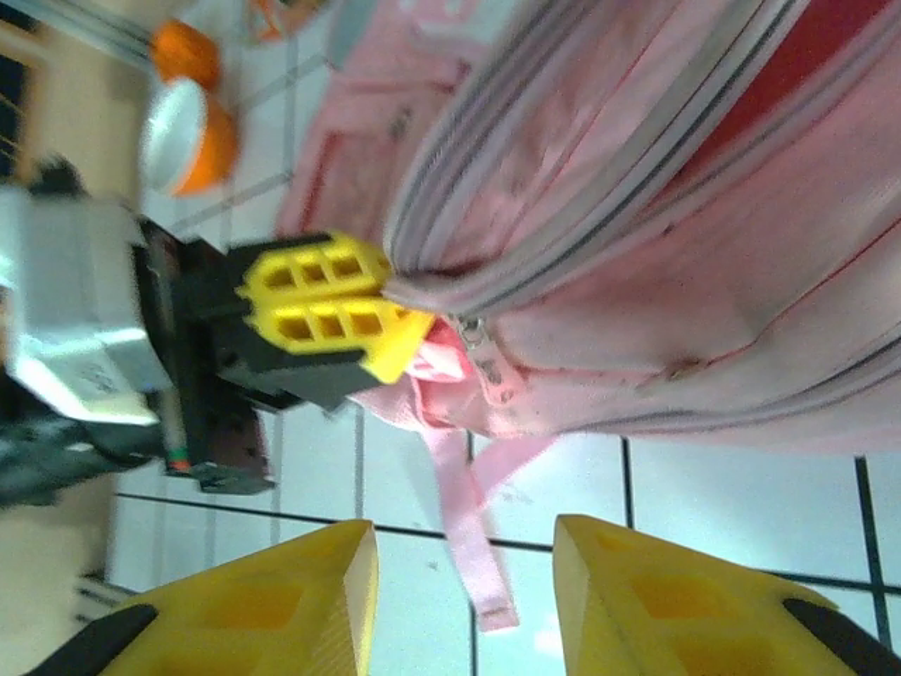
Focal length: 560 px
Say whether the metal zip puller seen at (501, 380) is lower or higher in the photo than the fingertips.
higher

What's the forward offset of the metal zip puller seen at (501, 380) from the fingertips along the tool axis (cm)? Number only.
8.4

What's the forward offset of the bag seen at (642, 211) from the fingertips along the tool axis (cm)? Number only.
6.2

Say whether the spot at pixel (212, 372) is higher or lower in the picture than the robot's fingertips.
higher

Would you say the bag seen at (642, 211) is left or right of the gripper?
right

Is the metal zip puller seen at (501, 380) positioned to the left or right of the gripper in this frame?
right

